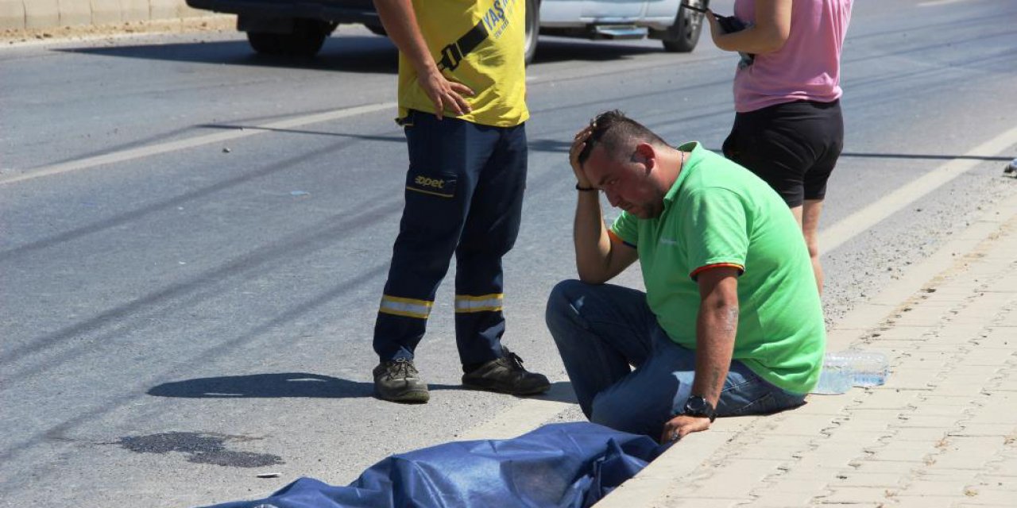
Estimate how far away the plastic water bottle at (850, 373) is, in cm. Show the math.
Endpoints: (820, 373), (888, 373)
True size ≈ 21.6 cm
Size in pixels = 888 - 820 = 68 px
Focal length ≈ 3050 px
Depth = focal length × true size / size in pixels = 3050 × 21.6 / 68 = 968.8 cm
